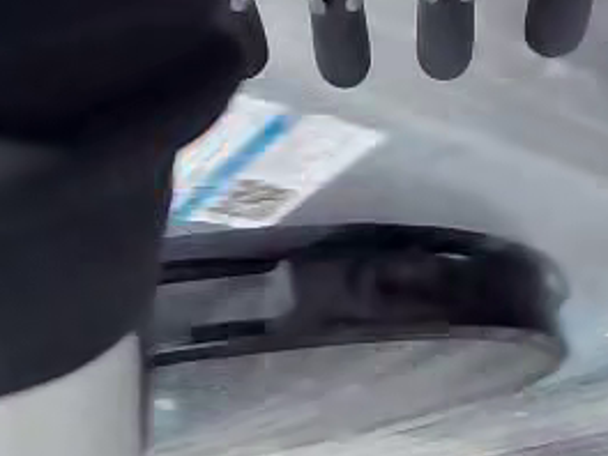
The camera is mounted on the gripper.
**What's the distance to point (491,187) from the camera position?
A) 0.30 m
B) 0.42 m
C) 0.21 m**
A) 0.30 m

**Find the distance between point (111,143) and point (203,114). Give it in m. No need to be exact.**
0.01 m

**Distance of point (431,192) from the lens?
A) 0.69 m
B) 0.45 m
C) 0.29 m
D) 1.07 m**
C) 0.29 m

**the depth at point (222,8)?
A) 0.03 m
B) 0.07 m
C) 0.05 m
D) 0.02 m**
B) 0.07 m

